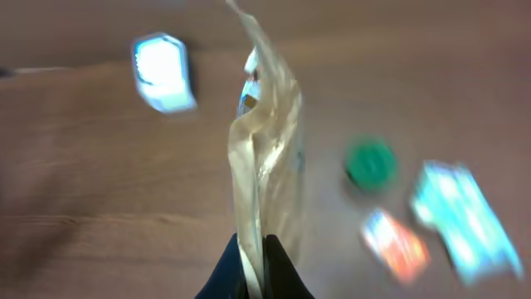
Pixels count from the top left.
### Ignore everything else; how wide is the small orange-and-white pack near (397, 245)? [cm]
about 6.2 centimetres

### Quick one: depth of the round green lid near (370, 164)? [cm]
about 35.4 centimetres

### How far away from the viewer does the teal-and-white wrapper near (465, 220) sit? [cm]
about 37.2 centimetres

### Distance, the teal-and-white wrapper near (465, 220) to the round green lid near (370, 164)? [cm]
about 16.3 centimetres

